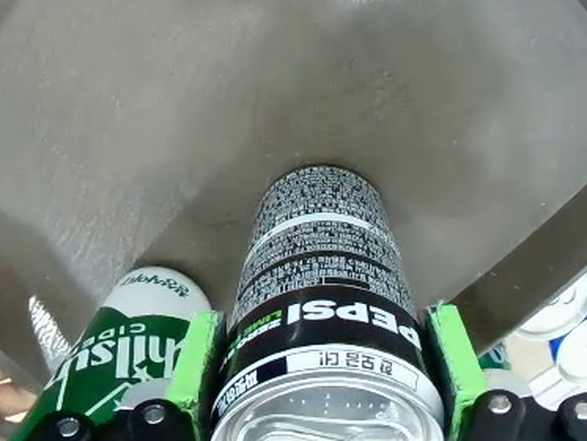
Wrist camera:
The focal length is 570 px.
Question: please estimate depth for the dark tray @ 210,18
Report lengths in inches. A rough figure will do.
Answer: 9

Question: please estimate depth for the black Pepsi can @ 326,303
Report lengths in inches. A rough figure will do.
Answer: 5

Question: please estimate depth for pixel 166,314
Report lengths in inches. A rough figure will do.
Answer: 9

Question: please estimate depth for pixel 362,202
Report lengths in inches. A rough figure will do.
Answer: 7

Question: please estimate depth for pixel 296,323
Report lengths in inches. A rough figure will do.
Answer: 5

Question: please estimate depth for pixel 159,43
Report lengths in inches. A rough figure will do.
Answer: 9

